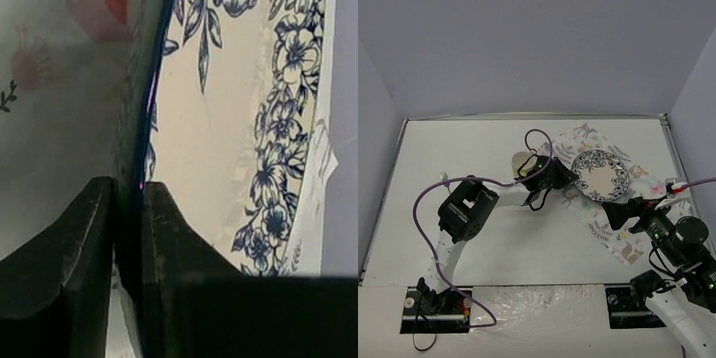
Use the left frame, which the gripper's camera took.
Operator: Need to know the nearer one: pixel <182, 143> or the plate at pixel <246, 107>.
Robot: pixel <182, 143>
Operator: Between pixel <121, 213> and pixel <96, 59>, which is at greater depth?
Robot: pixel <96, 59>
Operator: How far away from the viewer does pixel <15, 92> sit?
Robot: about 17.4 cm
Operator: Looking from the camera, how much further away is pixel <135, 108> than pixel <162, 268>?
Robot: about 3.1 cm
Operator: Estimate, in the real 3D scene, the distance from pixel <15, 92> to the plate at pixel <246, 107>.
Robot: about 11.2 cm
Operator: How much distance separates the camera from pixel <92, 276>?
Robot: about 9.9 cm
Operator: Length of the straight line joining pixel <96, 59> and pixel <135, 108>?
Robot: about 9.4 cm
